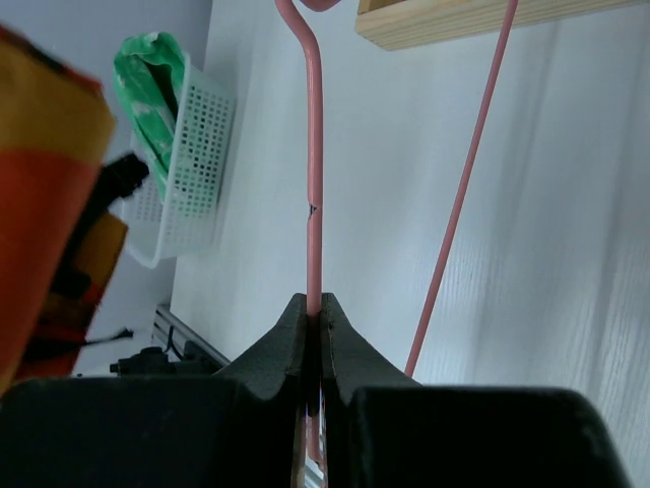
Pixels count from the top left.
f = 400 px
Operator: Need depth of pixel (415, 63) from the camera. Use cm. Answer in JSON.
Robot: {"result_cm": 39.0}
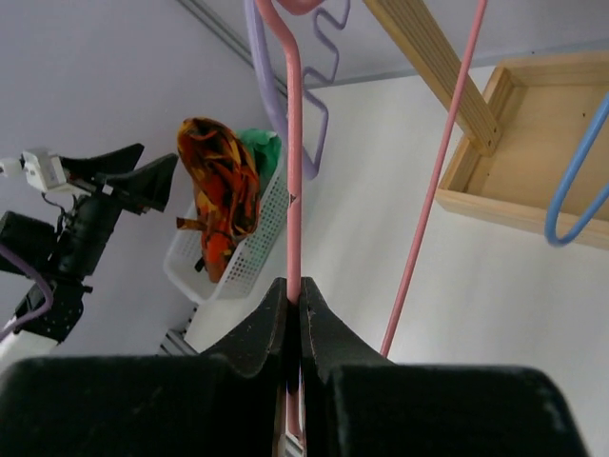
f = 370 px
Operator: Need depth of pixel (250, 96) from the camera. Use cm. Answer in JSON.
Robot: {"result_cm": 100.0}
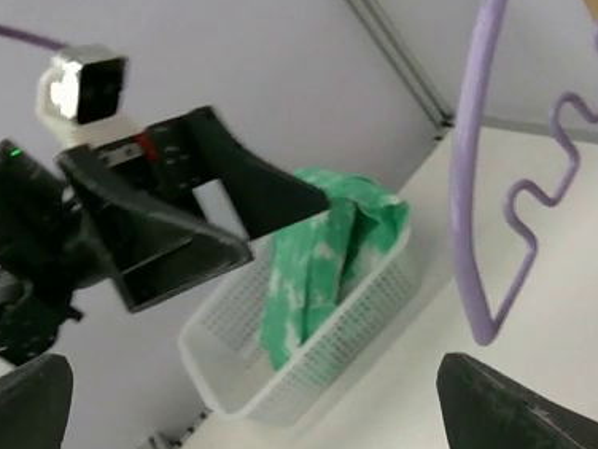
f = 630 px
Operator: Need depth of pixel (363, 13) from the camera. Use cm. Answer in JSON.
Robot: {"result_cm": 99.3}
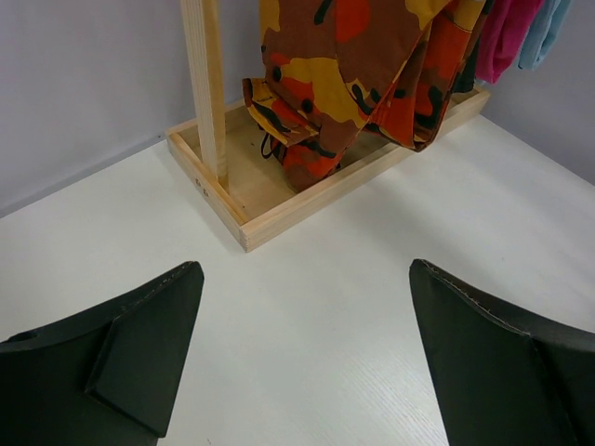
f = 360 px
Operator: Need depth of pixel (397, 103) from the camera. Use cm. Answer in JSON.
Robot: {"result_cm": 42.3}
